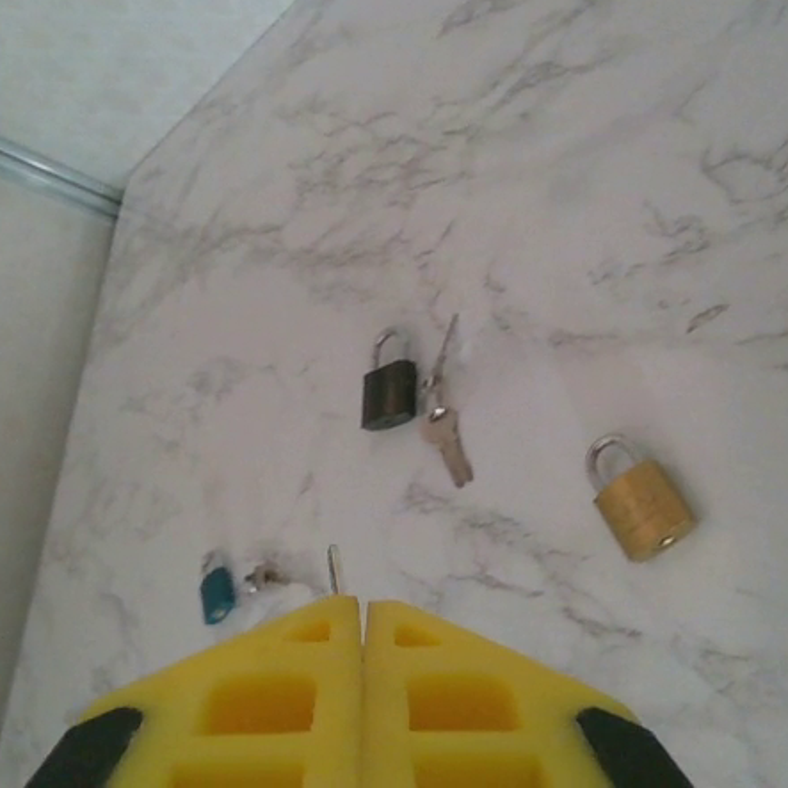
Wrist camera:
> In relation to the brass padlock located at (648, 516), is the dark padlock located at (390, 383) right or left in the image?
left
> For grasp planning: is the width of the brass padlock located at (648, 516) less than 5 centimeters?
yes
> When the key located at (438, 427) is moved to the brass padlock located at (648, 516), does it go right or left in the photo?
right
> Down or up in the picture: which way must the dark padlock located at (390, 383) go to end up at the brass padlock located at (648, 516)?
down
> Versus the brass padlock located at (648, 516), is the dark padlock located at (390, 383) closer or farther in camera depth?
farther
